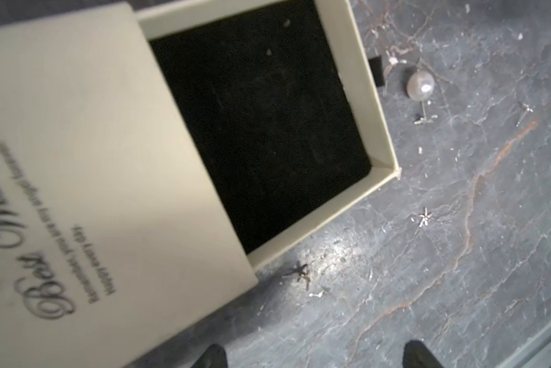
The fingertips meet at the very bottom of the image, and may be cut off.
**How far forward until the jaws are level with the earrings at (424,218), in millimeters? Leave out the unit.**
81

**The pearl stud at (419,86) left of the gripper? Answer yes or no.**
No

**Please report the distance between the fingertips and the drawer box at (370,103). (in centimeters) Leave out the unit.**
9.4

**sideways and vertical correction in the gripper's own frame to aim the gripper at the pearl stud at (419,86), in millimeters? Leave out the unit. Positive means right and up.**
(55, 74)

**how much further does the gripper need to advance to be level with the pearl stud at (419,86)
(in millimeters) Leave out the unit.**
91

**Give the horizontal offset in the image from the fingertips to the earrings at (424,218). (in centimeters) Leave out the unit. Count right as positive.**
6.6

